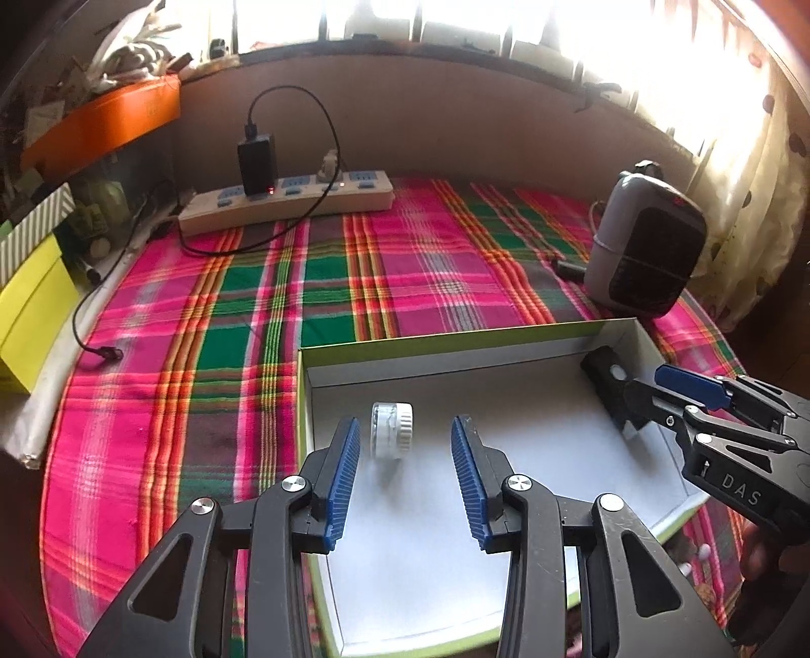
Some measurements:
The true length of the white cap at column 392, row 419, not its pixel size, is 3 cm.
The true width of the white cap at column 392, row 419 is 2 cm.
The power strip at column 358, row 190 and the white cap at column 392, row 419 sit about 27 cm from each other.
